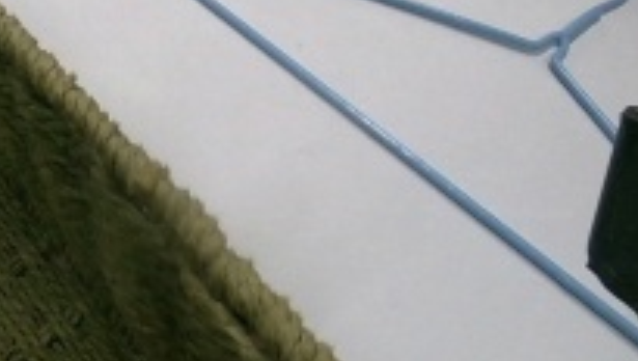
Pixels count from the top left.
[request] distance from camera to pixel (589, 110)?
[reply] 31.7 cm
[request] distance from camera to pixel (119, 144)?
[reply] 10.9 cm
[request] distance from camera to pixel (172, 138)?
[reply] 26.2 cm
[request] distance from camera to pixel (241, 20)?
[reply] 30.7 cm
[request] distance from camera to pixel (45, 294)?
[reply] 21.2 cm
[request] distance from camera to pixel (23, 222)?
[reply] 22.4 cm
